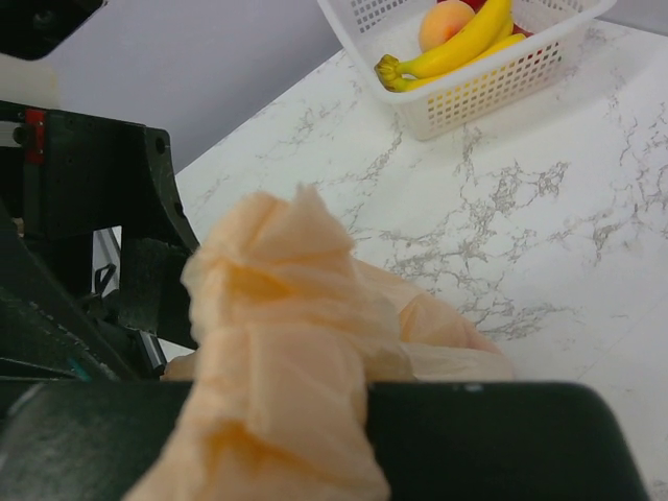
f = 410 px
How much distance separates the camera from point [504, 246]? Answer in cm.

41.1 centimetres.

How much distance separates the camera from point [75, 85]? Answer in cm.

57.8 centimetres.

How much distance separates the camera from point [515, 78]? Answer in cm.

46.2 centimetres.

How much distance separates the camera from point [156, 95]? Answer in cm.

64.6 centimetres.

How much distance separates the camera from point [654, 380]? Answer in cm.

31.3 centimetres.

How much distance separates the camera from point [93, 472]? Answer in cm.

3.0 centimetres.

